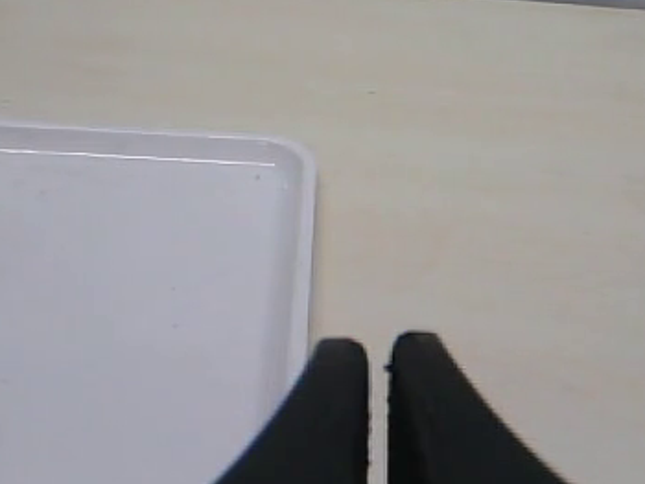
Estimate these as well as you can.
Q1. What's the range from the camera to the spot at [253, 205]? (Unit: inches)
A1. 18.6 inches.

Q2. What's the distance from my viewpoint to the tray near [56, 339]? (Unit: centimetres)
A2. 39.2 centimetres.

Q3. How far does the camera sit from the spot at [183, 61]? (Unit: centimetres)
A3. 59.8 centimetres.

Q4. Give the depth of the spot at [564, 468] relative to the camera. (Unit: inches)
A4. 13.9 inches.

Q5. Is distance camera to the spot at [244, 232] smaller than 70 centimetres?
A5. Yes.

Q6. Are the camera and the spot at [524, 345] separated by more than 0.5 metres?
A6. No.

